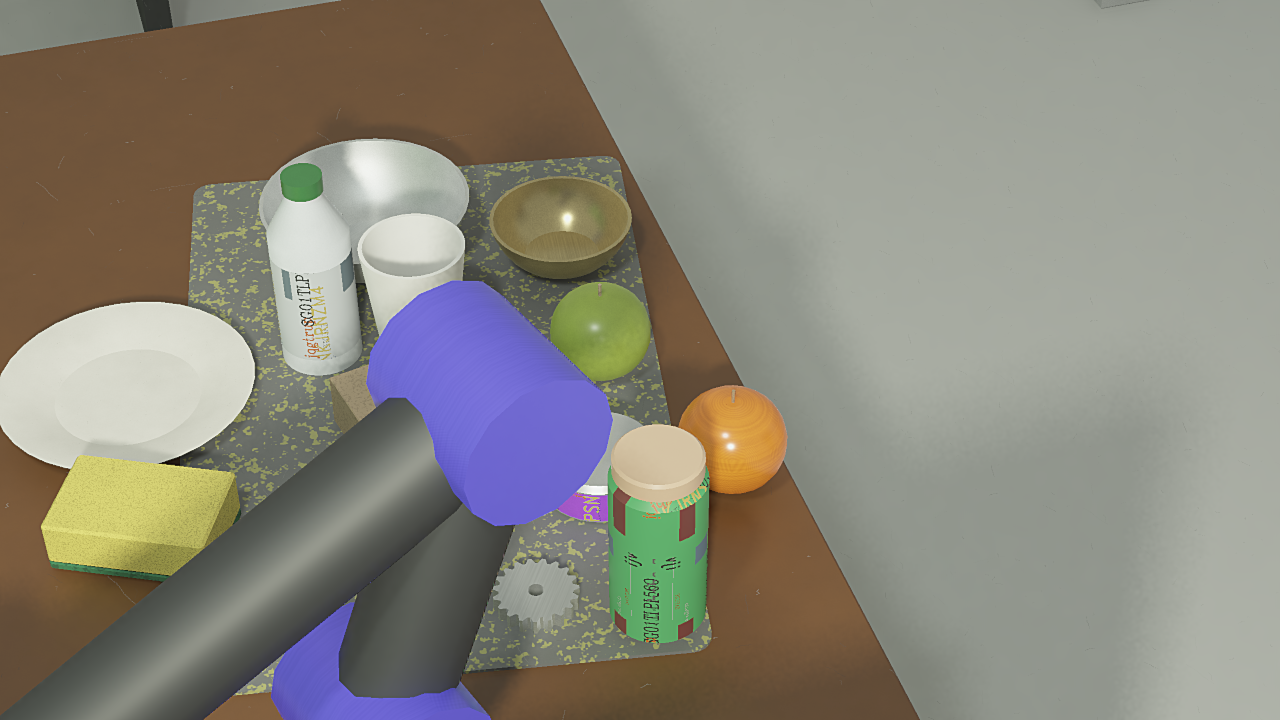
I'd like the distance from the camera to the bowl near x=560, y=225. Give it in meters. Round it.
Roughly 1.8 m.
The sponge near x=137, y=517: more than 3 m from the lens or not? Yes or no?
No.
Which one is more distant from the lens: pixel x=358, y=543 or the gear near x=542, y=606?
The gear near x=542, y=606.
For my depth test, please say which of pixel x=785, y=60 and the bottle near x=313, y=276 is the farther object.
Pixel x=785, y=60.
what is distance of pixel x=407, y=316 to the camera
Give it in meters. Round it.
Roughly 1.1 m.
